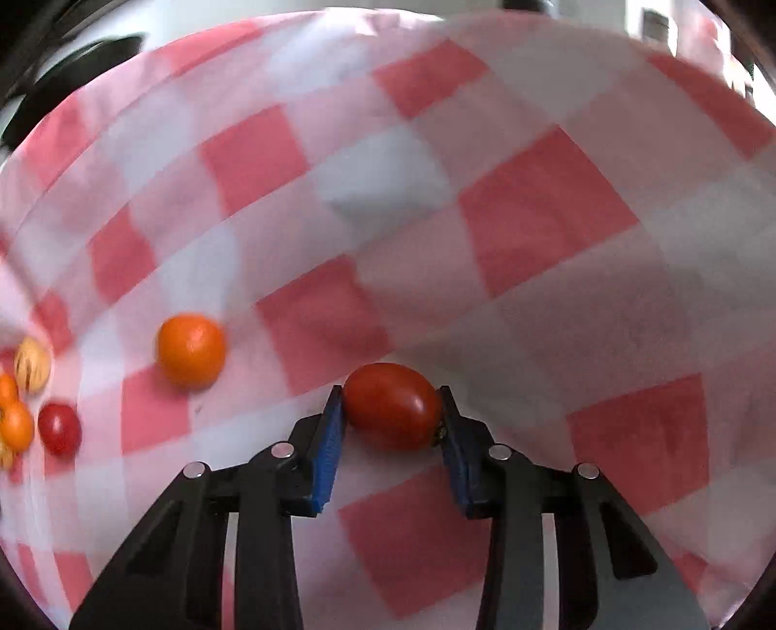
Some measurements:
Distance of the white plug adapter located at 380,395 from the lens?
White plug adapter not visible

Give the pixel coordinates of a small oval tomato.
392,406

